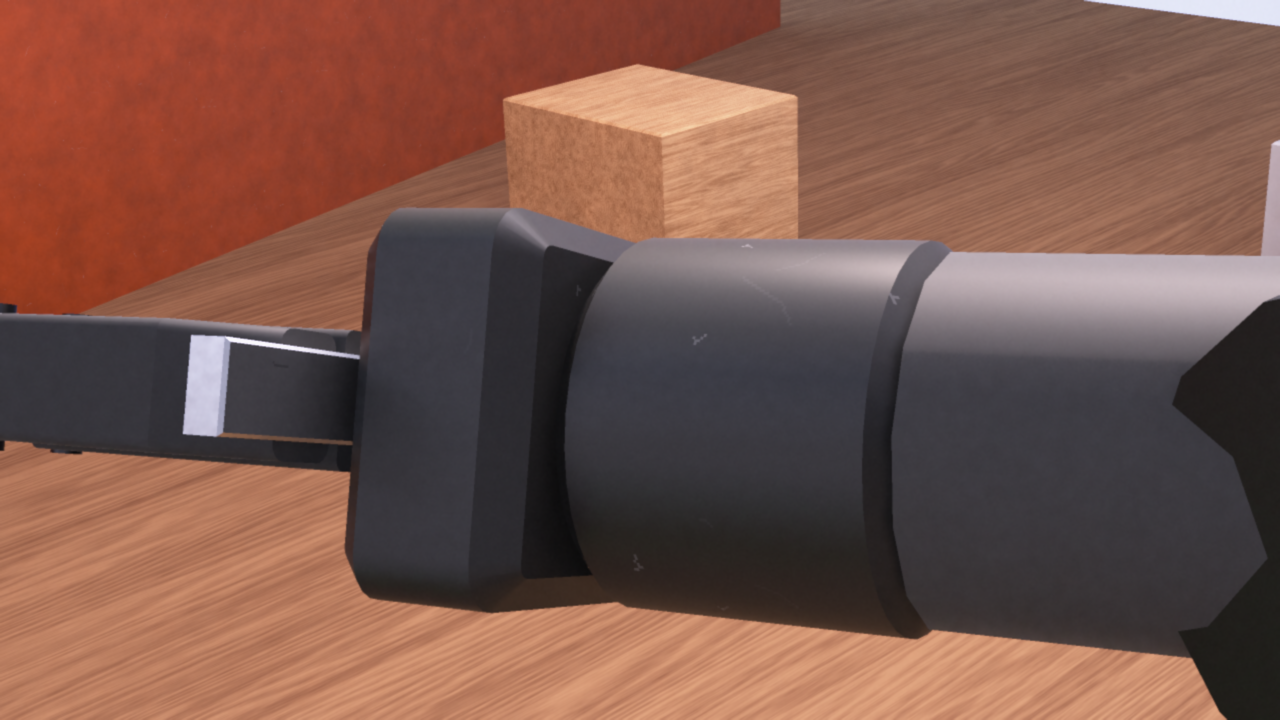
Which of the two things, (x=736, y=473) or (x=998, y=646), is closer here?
(x=736, y=473)

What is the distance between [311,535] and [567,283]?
2384mm

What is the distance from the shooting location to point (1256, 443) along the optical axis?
0.19 m

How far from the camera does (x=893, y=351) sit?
0.21m

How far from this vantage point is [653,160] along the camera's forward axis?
9.906 ft

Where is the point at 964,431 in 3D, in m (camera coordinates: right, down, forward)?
(0.037, 0.008, 0.205)

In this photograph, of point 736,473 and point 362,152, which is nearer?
point 736,473

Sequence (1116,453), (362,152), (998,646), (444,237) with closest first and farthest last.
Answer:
(1116,453), (444,237), (998,646), (362,152)

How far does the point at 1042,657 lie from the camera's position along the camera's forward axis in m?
2.19

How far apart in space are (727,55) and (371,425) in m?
5.13

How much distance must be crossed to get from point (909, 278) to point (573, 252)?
0.04 meters

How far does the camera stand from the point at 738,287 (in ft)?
0.73

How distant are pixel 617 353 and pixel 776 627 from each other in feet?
6.84

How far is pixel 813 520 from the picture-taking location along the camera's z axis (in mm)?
213

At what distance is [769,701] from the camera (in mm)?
2120

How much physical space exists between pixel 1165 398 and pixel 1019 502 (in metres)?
0.02

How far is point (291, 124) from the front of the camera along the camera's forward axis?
384.6 centimetres

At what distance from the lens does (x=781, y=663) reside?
7.205 feet

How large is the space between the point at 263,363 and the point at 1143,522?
0.341 feet

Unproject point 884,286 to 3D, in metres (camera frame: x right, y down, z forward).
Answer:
(0.029, -0.009, 0.216)

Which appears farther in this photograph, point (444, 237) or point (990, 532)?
point (444, 237)

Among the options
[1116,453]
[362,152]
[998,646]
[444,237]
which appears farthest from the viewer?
[362,152]

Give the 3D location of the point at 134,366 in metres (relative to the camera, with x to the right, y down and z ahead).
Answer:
(-0.064, 0.001, 0.230)
